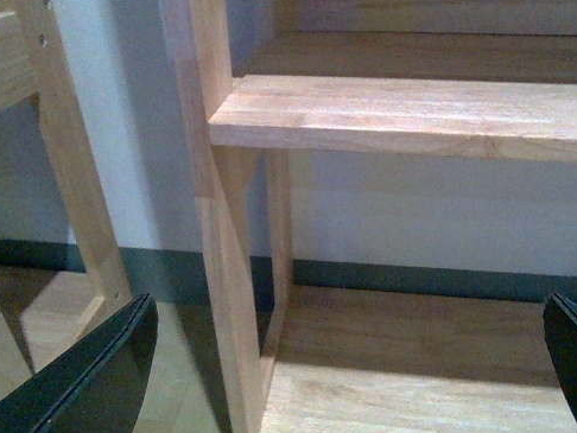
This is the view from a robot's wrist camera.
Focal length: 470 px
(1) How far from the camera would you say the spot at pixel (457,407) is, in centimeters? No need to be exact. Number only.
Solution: 60
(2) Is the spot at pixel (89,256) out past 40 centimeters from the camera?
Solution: Yes
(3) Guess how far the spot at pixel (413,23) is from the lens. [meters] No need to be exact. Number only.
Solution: 0.53
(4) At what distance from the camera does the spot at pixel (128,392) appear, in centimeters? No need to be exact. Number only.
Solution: 9
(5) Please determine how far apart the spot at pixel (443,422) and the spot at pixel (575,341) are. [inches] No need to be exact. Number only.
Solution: 22
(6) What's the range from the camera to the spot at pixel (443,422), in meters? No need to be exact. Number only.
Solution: 0.58
